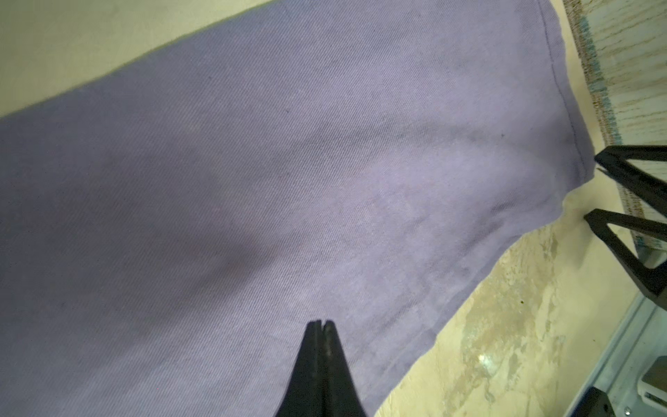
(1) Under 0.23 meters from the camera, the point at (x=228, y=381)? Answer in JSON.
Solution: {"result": true}
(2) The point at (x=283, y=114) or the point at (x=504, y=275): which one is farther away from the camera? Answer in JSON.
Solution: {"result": "point at (x=504, y=275)"}
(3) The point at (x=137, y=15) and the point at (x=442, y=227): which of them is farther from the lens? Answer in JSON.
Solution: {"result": "point at (x=442, y=227)"}
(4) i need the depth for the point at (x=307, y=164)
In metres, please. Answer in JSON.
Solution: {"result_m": 0.134}
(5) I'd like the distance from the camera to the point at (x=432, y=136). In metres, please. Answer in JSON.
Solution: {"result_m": 0.162}
